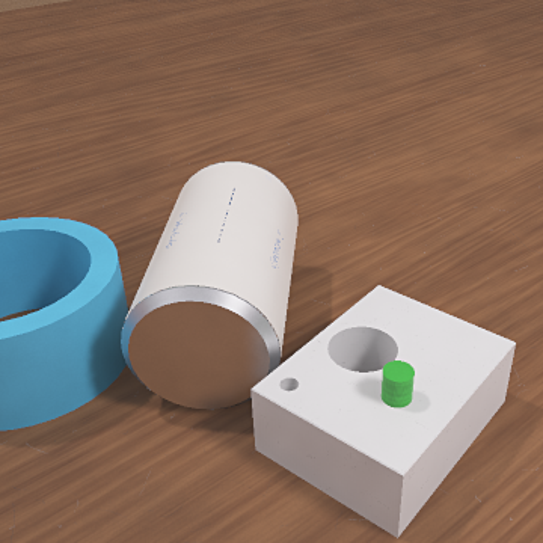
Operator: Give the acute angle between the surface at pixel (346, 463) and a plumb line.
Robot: 0 deg.
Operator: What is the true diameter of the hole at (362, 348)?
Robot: 1.2 inches.
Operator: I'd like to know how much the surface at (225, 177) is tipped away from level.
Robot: 3 deg.
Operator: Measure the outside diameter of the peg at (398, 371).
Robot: 0.5 inches.
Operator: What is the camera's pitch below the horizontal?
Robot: 34 deg.
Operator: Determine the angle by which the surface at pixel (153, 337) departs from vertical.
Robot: 0 deg.
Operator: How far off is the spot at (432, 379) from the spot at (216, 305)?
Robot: 3.5 inches.
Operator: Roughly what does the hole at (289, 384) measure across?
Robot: 0.3 inches.
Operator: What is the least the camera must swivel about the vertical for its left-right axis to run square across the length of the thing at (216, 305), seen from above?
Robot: 7 deg.
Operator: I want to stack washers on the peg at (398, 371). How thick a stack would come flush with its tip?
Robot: 0.5 inches.
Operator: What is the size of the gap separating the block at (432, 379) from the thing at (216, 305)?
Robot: 0.2 inches.
